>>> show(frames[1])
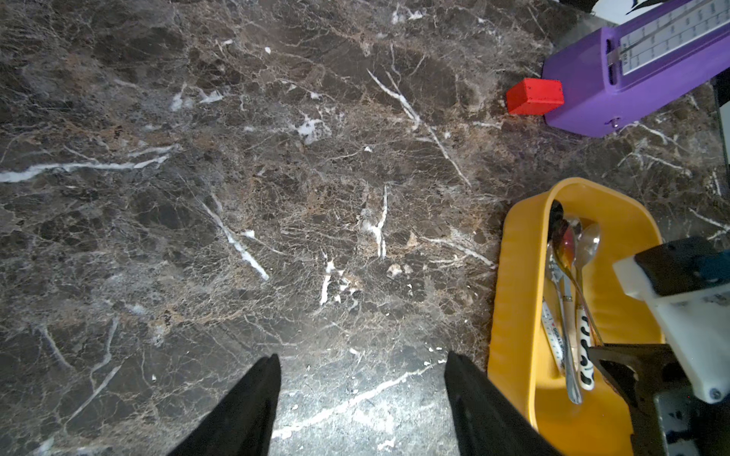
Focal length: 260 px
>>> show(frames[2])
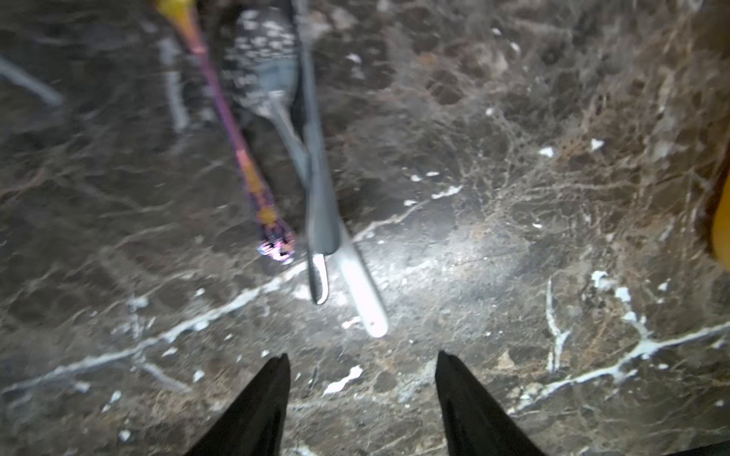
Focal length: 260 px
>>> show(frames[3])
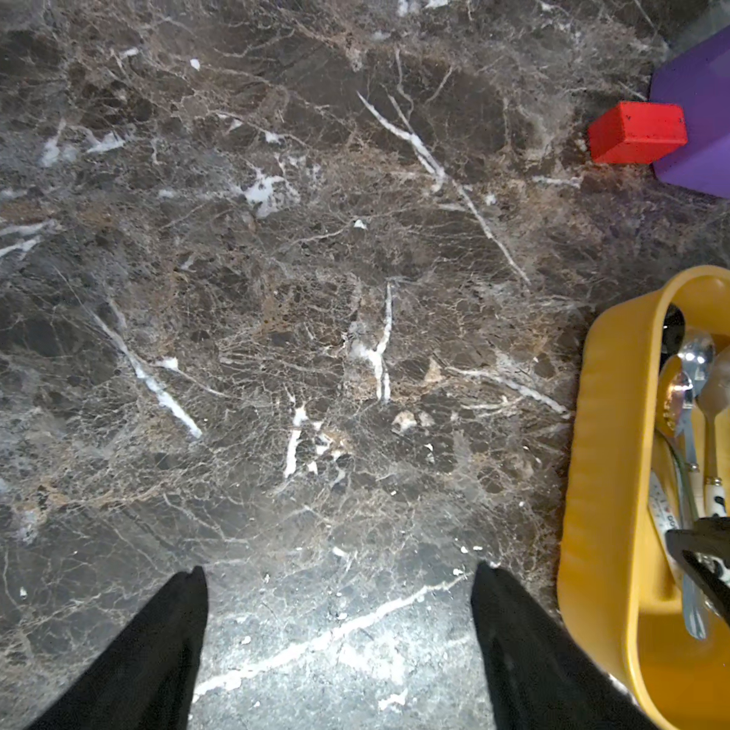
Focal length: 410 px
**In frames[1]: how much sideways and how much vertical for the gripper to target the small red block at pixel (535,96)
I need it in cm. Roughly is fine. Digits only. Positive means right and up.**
+21, +8

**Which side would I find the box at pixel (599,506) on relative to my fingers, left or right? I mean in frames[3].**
right

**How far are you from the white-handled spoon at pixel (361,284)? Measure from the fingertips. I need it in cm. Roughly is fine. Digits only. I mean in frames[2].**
6

